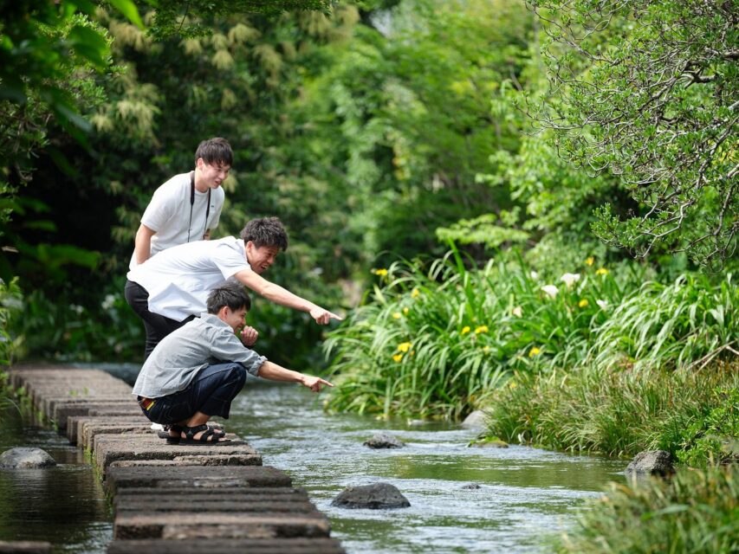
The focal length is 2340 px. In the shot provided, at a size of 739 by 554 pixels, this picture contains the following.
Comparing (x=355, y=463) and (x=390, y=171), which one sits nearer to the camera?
(x=355, y=463)

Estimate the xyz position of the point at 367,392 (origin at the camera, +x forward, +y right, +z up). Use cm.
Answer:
(2453, -2, -121)

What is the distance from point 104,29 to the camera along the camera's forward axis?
55.3 ft

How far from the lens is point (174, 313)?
47.7ft

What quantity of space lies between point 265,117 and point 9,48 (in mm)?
26460

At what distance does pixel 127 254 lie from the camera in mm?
31953

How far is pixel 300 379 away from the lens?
500 inches

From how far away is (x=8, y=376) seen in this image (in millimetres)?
25952

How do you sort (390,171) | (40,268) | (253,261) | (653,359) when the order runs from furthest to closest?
(390,171), (653,359), (253,261), (40,268)

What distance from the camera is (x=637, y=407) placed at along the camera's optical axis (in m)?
16.6

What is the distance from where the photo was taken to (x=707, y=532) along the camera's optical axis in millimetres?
8235

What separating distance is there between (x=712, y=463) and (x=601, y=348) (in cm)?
861

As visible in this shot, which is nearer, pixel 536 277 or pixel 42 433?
pixel 42 433

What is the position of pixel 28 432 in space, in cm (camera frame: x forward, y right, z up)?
(1917, -280, -128)

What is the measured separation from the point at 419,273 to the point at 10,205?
689 inches

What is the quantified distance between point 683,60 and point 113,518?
4832 mm

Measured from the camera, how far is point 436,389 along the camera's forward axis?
23203mm

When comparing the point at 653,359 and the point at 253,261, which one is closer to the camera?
the point at 253,261

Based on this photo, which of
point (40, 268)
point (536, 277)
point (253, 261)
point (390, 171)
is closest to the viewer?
point (40, 268)

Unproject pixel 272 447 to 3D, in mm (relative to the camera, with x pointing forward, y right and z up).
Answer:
(17828, -740, -1298)

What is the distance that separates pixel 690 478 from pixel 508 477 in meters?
4.79

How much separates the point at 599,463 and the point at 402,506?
13.8ft

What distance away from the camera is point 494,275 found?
26.3 m
